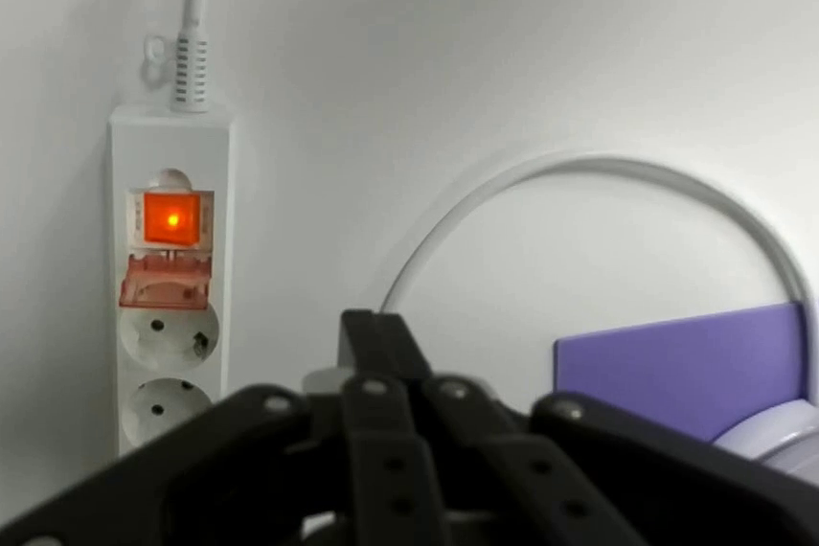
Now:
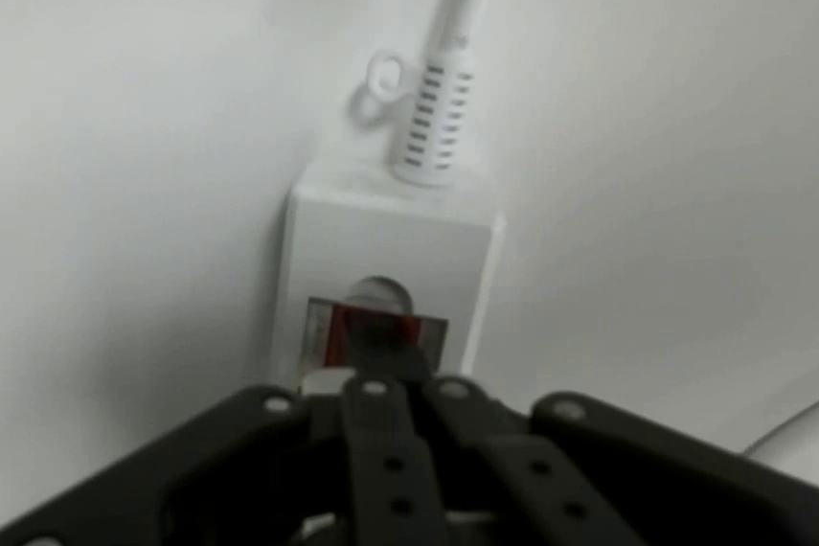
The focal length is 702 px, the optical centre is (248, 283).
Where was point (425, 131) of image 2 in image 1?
[185, 79]
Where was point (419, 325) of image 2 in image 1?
[198, 199]
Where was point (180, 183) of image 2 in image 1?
[33, 142]
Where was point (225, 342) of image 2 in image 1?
[85, 251]
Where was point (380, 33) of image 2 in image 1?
[147, 23]
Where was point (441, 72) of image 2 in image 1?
[186, 42]
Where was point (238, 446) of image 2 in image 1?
on the gripper
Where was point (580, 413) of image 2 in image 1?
on the gripper
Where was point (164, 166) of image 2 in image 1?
[19, 131]
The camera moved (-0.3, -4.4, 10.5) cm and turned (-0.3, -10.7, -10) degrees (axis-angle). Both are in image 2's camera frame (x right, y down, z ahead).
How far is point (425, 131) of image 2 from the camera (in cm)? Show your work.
Same point in image 1: (185, 79)
Lens distortion: small
Without the rotation = (185, 79) rotated by (0.3, 10.7, 10) degrees = (353, 77)
Parallax in x = 353 - 425 = -72 px
Pixels from centre = 353 - 248 = 105 px
Depth = (focal length * move right - pixels from centre * move ahead) / parallax = (702 * (-0.3) - 105 * 10.5) / (-72) = (-210.6 - 1102.5) / (-72) = -1313.1 / (-72) = 18.2 cm
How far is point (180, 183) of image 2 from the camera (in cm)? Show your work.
Same point in image 1: (33, 142)
Lens distortion: small
Without the rotation = (33, 142) rotated by (0.3, 10.7, 10) degrees = (196, 120)
Parallax in y = 120 - 183 = -63 px
Pixels from centre = 120 - 283 = -163 px
Depth = (focal length * move down - pixels from centre * move ahead) / parallax = (702 * (-4.4) - (-163) * 10.5) / (-63) = (-3088.8 - (-1711.5)) / (-63) = -1377.3 / (-63) = 21.9 cm
